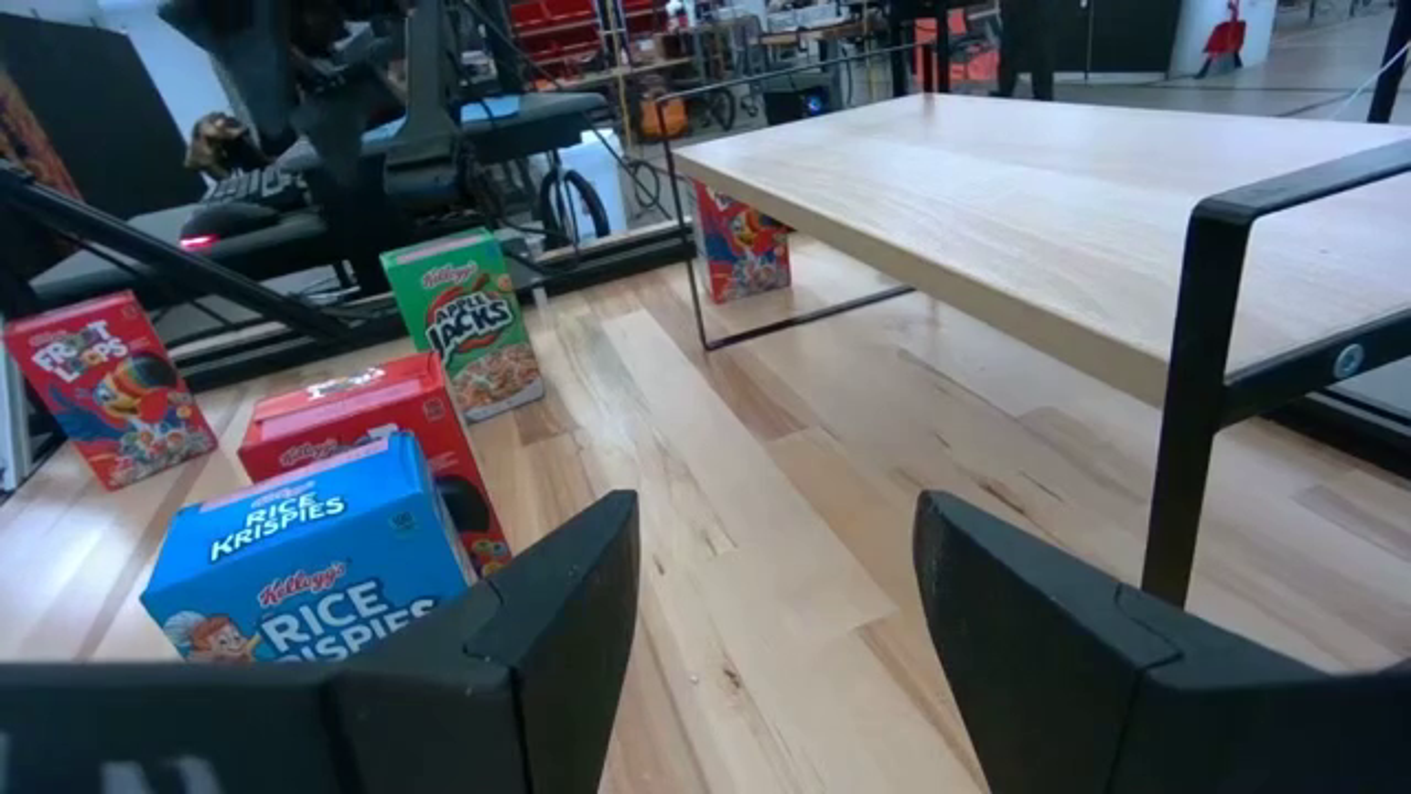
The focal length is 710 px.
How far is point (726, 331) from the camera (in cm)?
56.0
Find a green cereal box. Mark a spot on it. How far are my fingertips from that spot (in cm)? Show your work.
Where the fingertips would meet: at (784, 524), depth ≈ 10.9 cm
Green cereal box: at (448, 274), depth ≈ 46.4 cm
Forward = object depth - fingertip depth = 46.4 - 10.9 = 35.5 cm
Right of the fingertips ≈ -18.5 cm
Down from the fingertips ≈ -10.3 cm
Straight-line distance = sqrt(forward^2 + right^2 + down^2) = sqrt(35.5^2 + (-18.5)^2 + (-10.3)^2) = 41.3 cm
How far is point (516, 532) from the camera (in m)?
0.372
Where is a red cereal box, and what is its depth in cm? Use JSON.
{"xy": [741, 239], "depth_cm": 61.5}
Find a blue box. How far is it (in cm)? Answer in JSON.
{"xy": [305, 563], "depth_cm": 20.4}
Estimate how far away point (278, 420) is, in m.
0.270
